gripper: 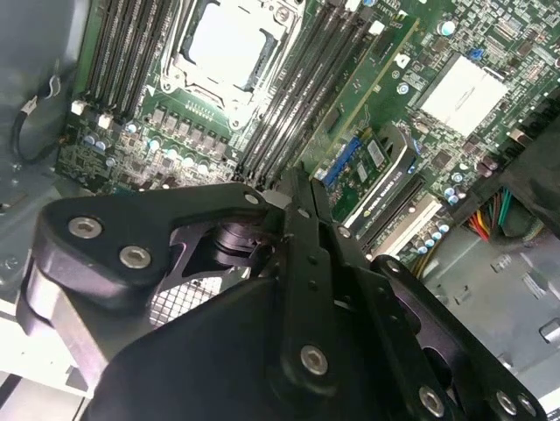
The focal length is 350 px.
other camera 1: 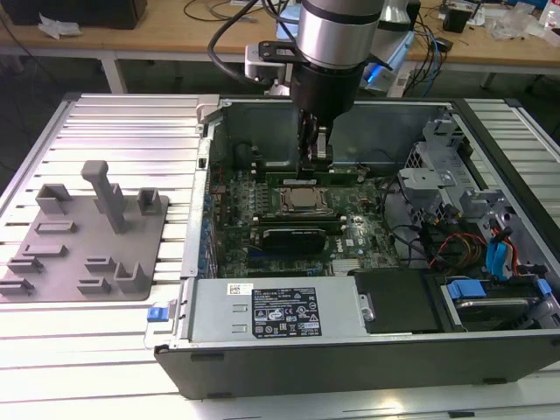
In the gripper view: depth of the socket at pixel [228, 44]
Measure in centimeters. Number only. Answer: 22.9
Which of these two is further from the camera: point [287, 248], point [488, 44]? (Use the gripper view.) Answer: point [488, 44]
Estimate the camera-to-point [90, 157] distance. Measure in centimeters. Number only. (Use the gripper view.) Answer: 28.7
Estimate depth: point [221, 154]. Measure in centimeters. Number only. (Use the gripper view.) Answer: 27.9
